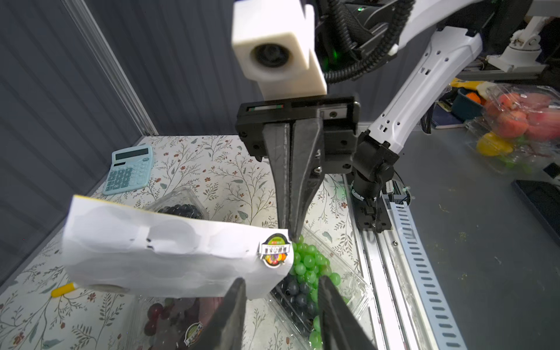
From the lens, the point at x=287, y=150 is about 6 inches away.
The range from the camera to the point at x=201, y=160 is 25 inches.
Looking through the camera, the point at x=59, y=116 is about 20 inches away.
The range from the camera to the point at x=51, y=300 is 15 inches.
